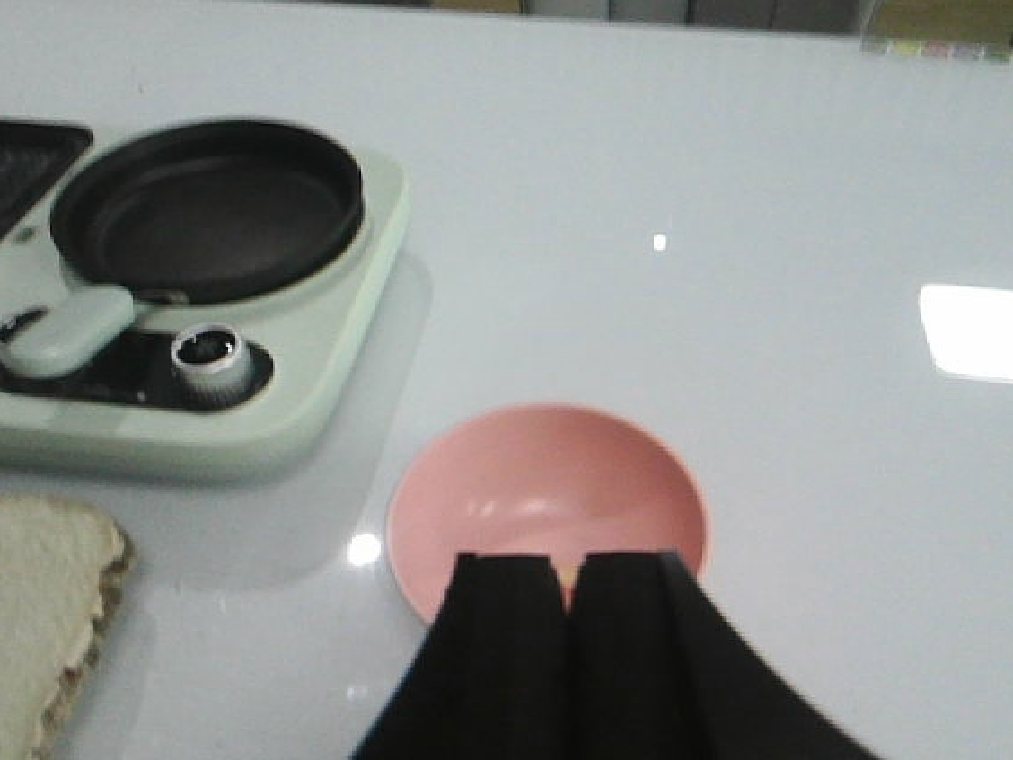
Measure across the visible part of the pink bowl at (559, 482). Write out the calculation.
True size ≈ 13.1 cm
Edge pixels: (388, 528), (689, 476)
Size in pixels = √((689 − 388)² + (528 − 476)²) = 305 px
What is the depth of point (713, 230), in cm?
61.1
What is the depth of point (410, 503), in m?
0.380
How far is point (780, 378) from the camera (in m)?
0.512
